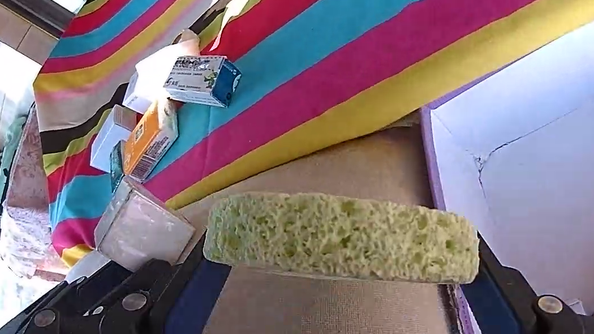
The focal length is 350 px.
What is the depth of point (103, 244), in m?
0.150
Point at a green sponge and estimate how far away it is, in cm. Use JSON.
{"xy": [295, 234], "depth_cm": 8.2}
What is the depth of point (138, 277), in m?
0.144
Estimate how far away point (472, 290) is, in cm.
9.0
